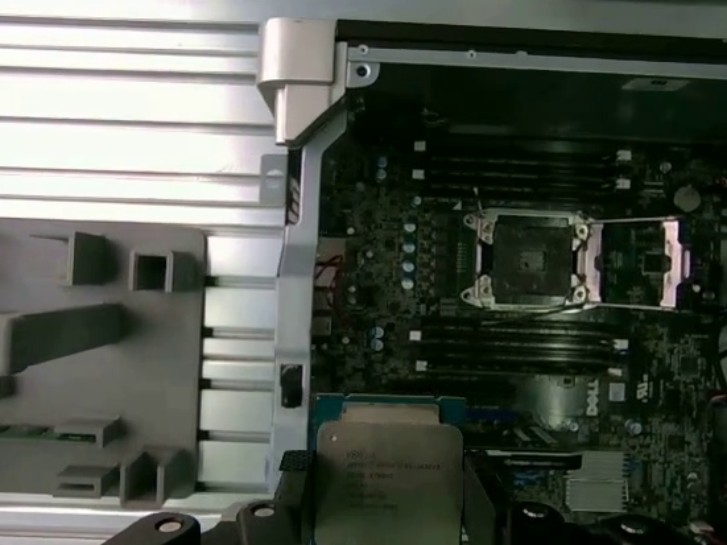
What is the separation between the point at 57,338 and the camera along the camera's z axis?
310 mm

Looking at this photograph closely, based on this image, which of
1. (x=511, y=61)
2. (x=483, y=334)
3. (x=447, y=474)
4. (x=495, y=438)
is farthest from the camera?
(x=483, y=334)

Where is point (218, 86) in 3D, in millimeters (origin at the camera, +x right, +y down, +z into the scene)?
(-114, -146, 406)

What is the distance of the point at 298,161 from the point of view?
25.3 cm

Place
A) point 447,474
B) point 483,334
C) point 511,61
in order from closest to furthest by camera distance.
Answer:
1. point 447,474
2. point 511,61
3. point 483,334

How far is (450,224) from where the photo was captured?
0.387 m

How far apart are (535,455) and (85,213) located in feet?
1.207

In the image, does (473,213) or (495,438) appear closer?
(495,438)

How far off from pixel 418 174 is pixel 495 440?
18.4cm

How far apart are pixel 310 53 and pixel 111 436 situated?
31.5 centimetres

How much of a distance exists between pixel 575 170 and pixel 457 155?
0.089 m

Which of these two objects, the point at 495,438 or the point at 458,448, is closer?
the point at 458,448

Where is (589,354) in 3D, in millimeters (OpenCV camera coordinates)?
(165, 60, 385)

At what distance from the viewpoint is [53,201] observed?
1.324 ft

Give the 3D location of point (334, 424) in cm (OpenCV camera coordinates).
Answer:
(-0.8, 4.4, 15.2)

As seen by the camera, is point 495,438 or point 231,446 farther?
point 231,446

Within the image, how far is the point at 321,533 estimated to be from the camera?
152 millimetres

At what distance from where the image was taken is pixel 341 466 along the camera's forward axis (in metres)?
0.152

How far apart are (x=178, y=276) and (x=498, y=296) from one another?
0.759 ft

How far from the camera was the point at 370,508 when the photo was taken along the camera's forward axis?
151 mm

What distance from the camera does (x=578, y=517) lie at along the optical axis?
389mm

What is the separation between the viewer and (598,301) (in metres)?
0.376

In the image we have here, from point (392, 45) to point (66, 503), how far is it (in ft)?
1.332
